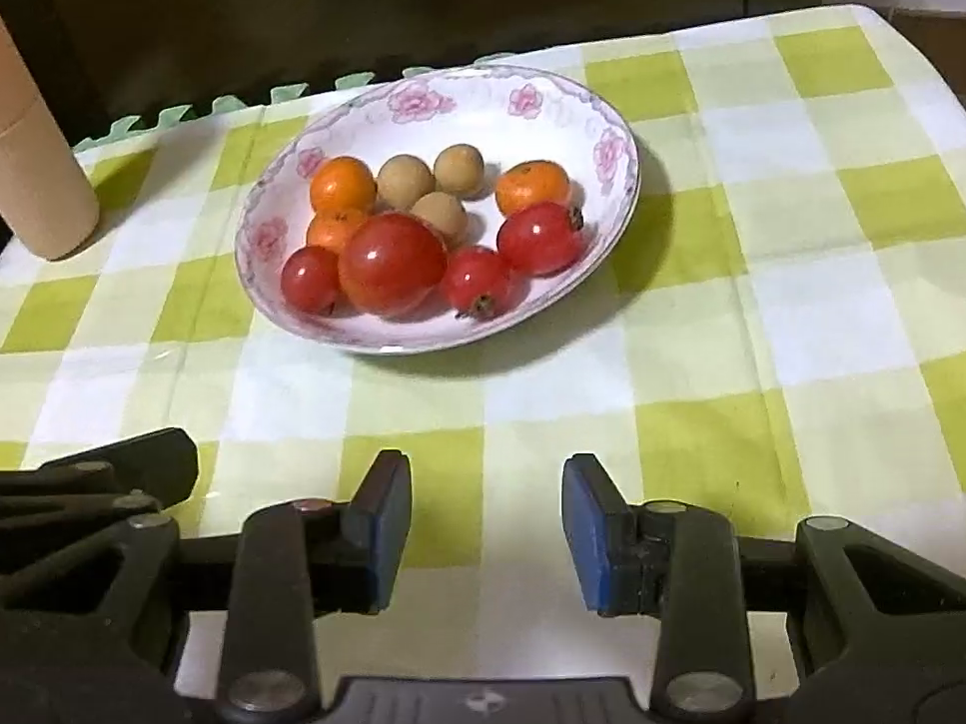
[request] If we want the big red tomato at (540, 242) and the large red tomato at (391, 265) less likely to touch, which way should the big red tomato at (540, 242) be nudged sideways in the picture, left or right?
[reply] right
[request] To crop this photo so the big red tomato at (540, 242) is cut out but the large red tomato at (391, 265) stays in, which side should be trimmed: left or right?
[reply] right
